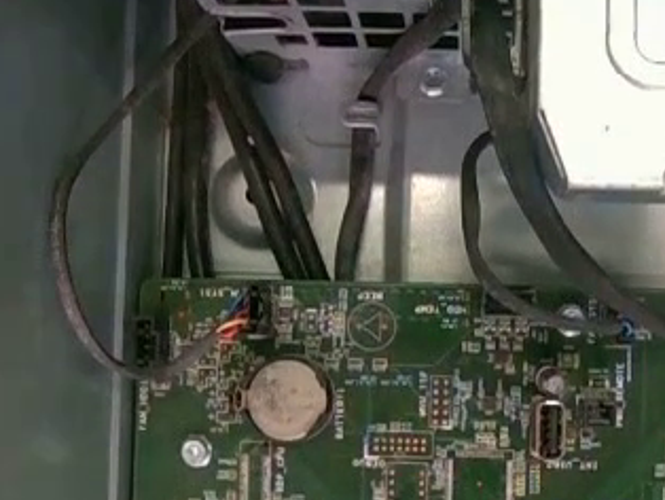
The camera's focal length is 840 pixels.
depth to the motherboard located at (483, 460) = 206 millimeters
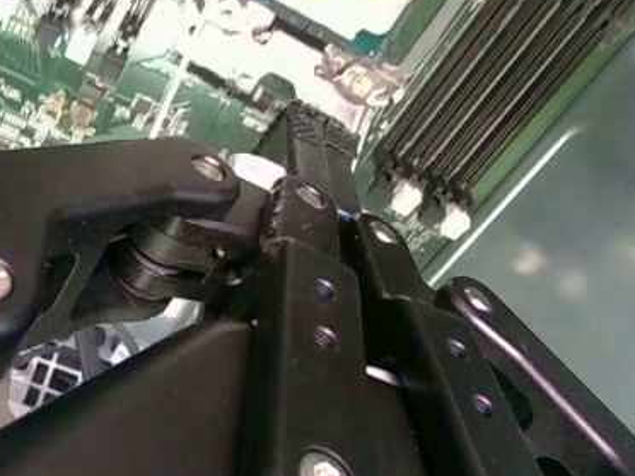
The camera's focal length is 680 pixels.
depth to the spot at (272, 26) = 200 millimeters
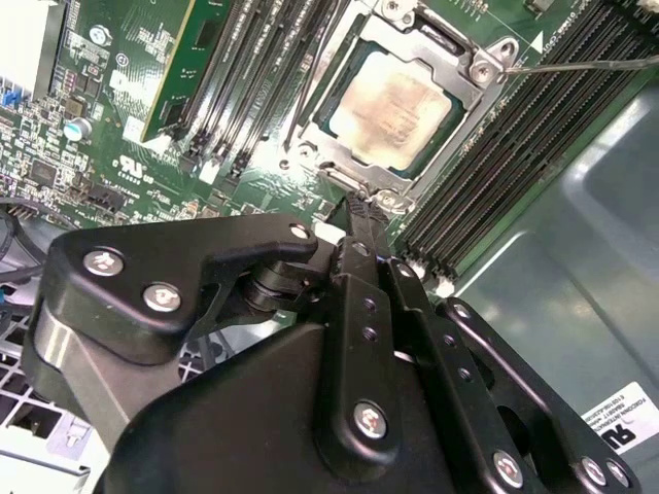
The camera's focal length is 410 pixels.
depth to the chip located at (390, 95) = 173 millimeters
